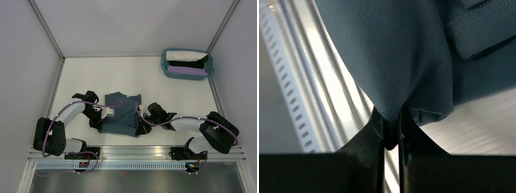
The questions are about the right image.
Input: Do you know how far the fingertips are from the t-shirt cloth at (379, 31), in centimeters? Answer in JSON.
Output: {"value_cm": 5.3}
